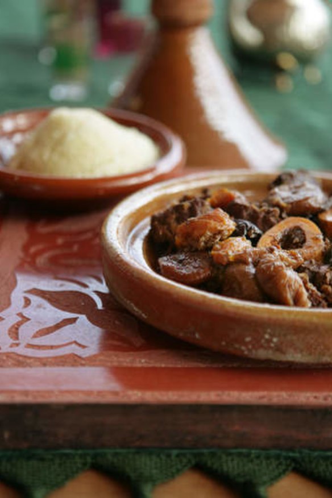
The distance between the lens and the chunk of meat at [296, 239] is 84.4 centimeters.
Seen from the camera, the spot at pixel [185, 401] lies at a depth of 73.6 centimeters.
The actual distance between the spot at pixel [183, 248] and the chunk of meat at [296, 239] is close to 8.9 centimeters.
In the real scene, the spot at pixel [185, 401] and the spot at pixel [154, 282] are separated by 9.0 centimeters, point to point.
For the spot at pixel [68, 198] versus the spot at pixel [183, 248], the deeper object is the spot at pixel [68, 198].
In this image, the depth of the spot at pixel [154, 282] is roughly 77.2 centimeters.
